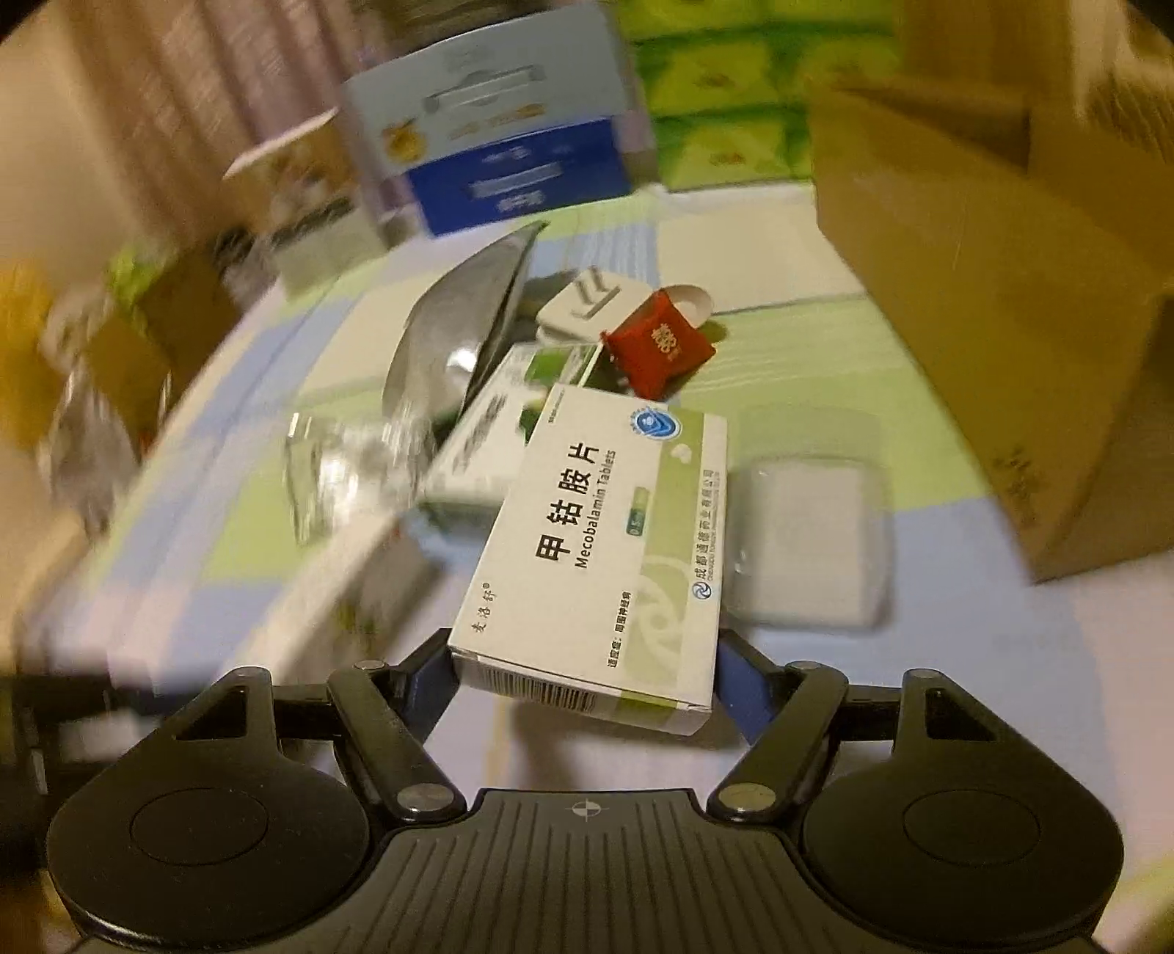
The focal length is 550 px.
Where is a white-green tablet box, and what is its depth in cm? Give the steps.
Pixel: (593, 601)
Edge pixels: (493, 529), (721, 581)
Size in the image = √((721 - 493)² + (581 - 529)²) = 234 px
Real size ≈ 5.9 cm
Depth = focal length × real size / size in the image = 550 × 5.9 / 234 = 13.9 cm
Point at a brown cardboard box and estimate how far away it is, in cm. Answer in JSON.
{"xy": [1009, 236], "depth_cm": 12.7}
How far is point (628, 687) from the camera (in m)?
0.115
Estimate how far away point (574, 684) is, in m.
0.115
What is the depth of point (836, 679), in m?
0.087
